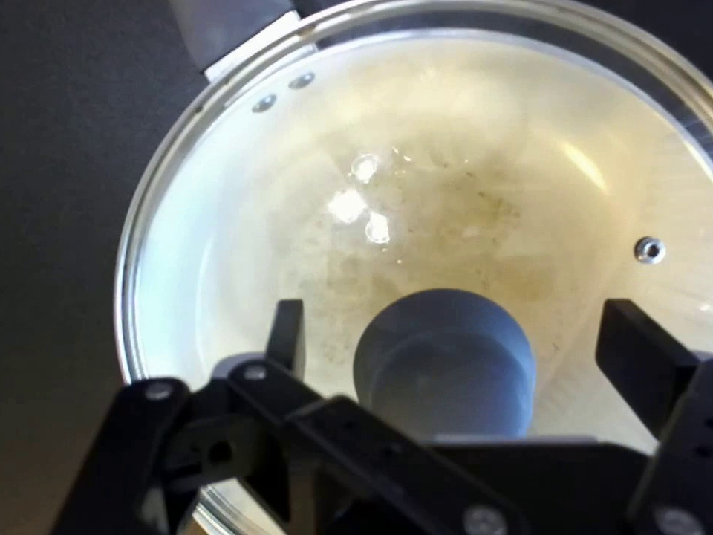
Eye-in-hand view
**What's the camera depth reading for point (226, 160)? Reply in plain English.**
The image puts point (226, 160) at a depth of 23.7 cm.

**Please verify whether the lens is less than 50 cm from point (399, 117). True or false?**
True

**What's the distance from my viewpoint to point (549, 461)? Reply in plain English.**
The estimated depth of point (549, 461) from the camera is 9.2 cm.

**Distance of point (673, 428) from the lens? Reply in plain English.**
Point (673, 428) has a depth from the camera of 9.1 cm.

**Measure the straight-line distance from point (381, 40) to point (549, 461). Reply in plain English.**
Measured point to point, point (381, 40) and point (549, 461) are 16.5 cm apart.

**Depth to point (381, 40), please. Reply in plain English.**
Relative to the camera, point (381, 40) sits at a depth of 20.5 cm.

